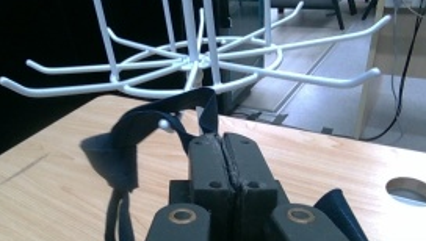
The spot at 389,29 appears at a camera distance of one thousand three hundred thirty-nine millimetres.
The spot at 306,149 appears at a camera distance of four hundred sixty-five millimetres.
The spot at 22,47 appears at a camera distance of one thousand one hundred eighty millimetres.
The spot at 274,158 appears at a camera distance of four hundred fifty-one millimetres.
